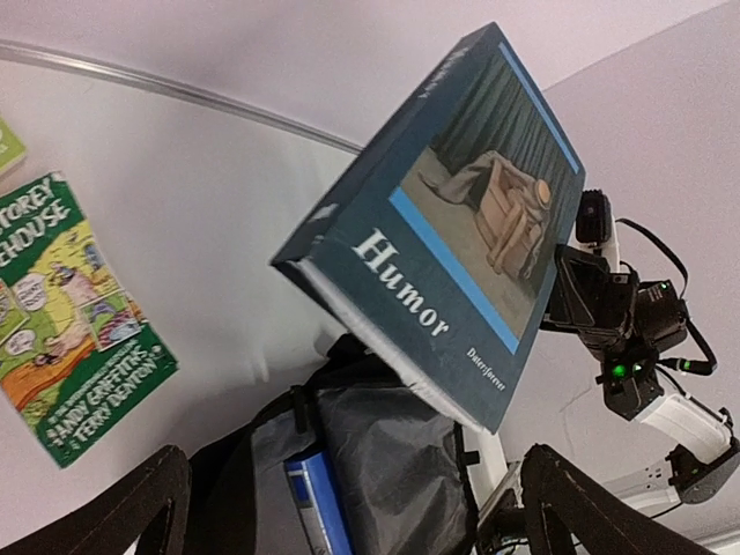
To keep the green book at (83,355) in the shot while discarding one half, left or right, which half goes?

right

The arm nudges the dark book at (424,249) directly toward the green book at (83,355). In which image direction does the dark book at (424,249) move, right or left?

left

